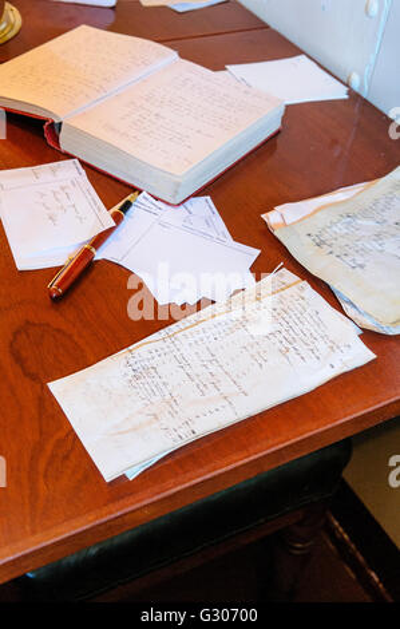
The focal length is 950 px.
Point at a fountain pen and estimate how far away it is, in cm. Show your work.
Pixel: (87, 253)
Edge pixels: (50, 297), (138, 192)
Span in pixels = sqrt((138 - 50)^2 + (297 - 192)^2) = 137 px
Physical span: about 13.6 cm
Distance from the camera = focal length * physical span / span in pixels = 950 * 13.6 / 137 = 94.3 cm
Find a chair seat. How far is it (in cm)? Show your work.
Pixel: (191, 527)
Edge pixels: (31, 597), (349, 455)
Span in pixels = sqrt((349 - 31)^2 + (597 - 455)^2) = 348 px
Physical span: about 36.8 cm
Distance from the camera = focal length * physical span / span in pixels = 950 * 36.8 / 348 = 100.5 cm
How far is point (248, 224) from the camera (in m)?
1.010
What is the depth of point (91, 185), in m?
1.055
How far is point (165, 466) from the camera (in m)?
0.797
